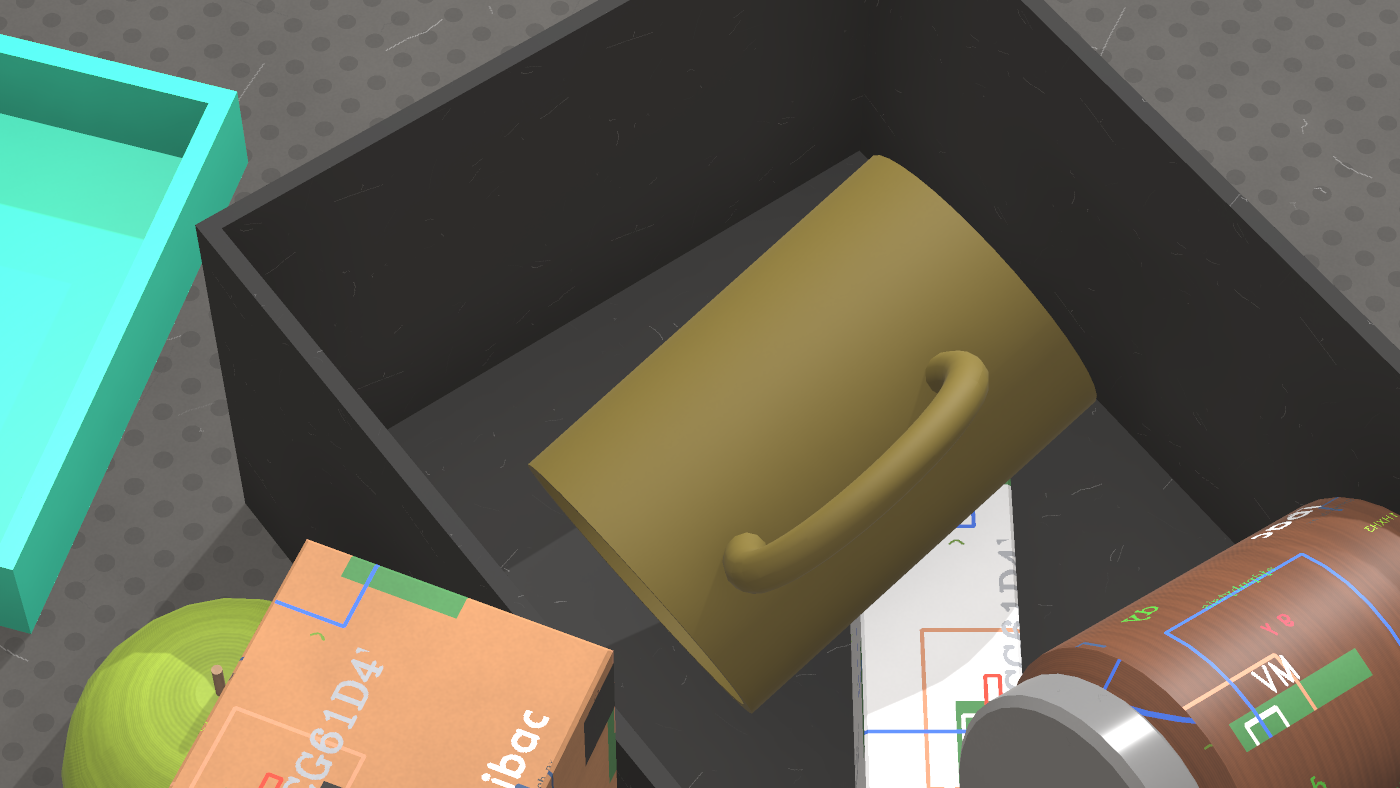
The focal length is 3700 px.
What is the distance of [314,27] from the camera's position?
1036mm

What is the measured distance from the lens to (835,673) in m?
0.918

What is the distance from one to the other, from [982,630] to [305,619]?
232 millimetres

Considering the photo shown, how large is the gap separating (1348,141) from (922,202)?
20.9 cm

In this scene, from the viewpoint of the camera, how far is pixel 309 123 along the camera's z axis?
1.017 m

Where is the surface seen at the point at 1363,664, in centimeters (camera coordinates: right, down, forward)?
(14.4, 5.9, 80.1)

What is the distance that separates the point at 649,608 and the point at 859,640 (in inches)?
2.30

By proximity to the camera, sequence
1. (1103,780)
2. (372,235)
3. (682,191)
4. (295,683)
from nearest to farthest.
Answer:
1. (295,683)
2. (1103,780)
3. (372,235)
4. (682,191)

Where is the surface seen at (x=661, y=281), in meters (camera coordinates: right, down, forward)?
(-0.010, -0.030, 0.984)

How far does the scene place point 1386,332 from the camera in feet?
3.215

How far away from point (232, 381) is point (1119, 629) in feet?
0.752

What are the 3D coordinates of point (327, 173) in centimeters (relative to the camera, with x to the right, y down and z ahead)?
(-8.7, -5.1, 85.9)

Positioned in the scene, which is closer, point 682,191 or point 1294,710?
point 1294,710

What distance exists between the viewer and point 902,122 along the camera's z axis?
0.977m

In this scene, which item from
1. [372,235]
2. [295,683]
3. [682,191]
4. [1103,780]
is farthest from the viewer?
[682,191]

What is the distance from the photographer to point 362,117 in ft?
3.339

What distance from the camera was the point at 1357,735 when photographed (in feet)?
2.609

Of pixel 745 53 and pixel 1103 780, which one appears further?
pixel 745 53

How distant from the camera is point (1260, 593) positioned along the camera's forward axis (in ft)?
2.657

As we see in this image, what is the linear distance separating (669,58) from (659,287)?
0.087 metres

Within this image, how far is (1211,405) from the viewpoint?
0.911 metres

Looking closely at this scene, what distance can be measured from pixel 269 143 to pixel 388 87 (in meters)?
0.037

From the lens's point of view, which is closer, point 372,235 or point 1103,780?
point 1103,780
